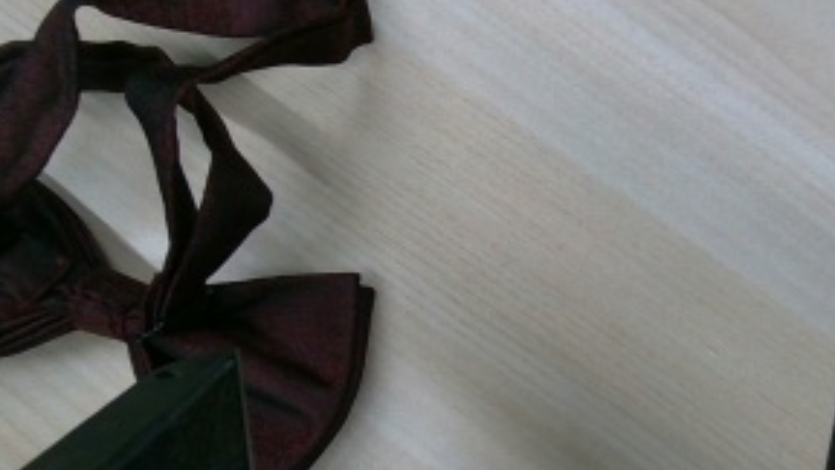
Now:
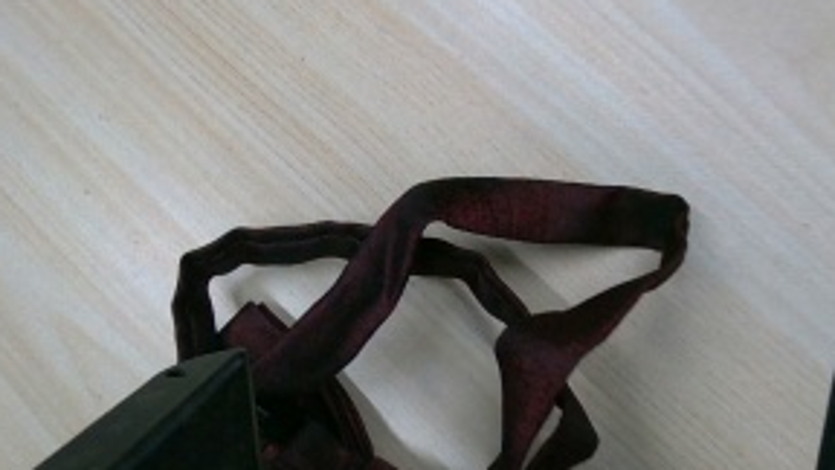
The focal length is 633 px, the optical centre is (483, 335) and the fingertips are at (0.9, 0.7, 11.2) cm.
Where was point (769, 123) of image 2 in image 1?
out of view
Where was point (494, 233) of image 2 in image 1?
[167, 25]
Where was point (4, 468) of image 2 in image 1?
out of view
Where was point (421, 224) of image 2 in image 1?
[72, 11]
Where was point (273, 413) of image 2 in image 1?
out of view
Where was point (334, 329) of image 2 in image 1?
[17, 134]
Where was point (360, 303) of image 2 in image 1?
[38, 105]
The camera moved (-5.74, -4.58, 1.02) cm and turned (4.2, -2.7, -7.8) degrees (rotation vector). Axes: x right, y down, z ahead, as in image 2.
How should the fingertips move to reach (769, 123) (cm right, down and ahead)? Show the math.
Match in image 1: out of view, so can't triangulate
Estimated depth: about 15.2 cm
Right of the camera = (x - centre x) * depth / focal length = (769 - 483) * 15.2 / 633 = 6.9 cm
Down from the camera = (y - centre y) * depth / focal length = (123 - 335) * 15.2 / 633 = -5.1 cm
Offset = (right, down, depth) - fingertips = (6.9, -5.1, 15.2) - (0.9, 0.7, 11.2) = (6.0, -5.8, 4.0) cm
Between the fingers? no
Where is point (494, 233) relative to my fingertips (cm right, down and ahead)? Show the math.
Match in image 1: (167, 25)
Lens distortion: small
Without the rotation = (167, 25) rotated by (-4.2, 2.7, 7.8) degrees = (252, 51)
Shift in x = 252 - 494 = -242 px
Pixels from centre = 252 - 483 = -231 px
Depth = (focal length * move right - pixels from centre * move ahead) / shift = (633 * (-5.74) - (-231) * 1.02) / (-242) = (-3633.42 - (-235.62)) / (-242) = -3397.8 / (-242) = 14.0 cm
Right of the camera = (x - centre x) * depth / focal length = (494 - 483) * 14.0 / 633 = 0.2 cm
Down from the camera = (y - centre y) * depth / focal length = (233 - 335) * 14.0 / 633 = -2.3 cm
Offset = (right, down, depth) - fingertips = (0.2, -2.3, 14.0) - (0.9, 0.7, 11.2) = (-0.7, -3.0, 2.8) cm
Between the fingers? no
